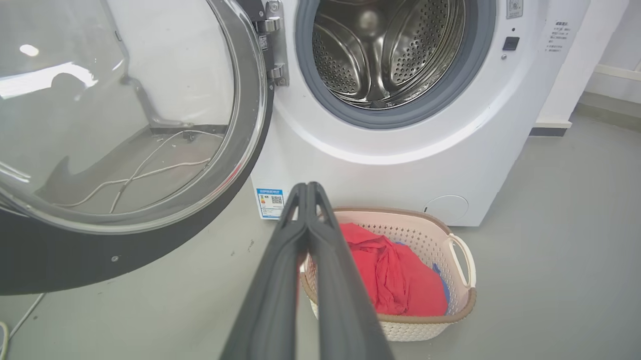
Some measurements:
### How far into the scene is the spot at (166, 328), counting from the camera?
50 cm.

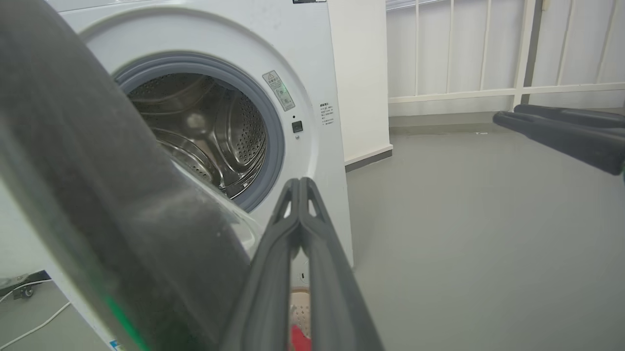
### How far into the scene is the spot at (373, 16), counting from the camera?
108 cm.

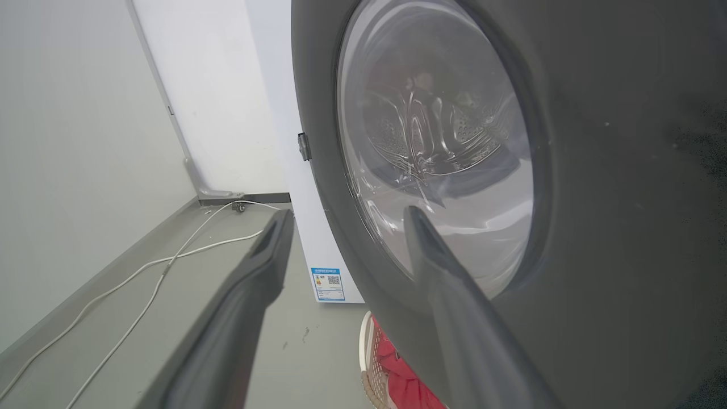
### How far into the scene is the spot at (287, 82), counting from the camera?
45 cm.

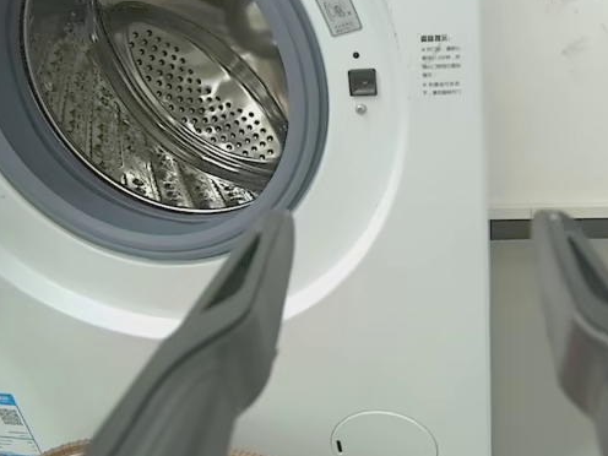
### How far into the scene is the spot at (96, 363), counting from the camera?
69 cm.

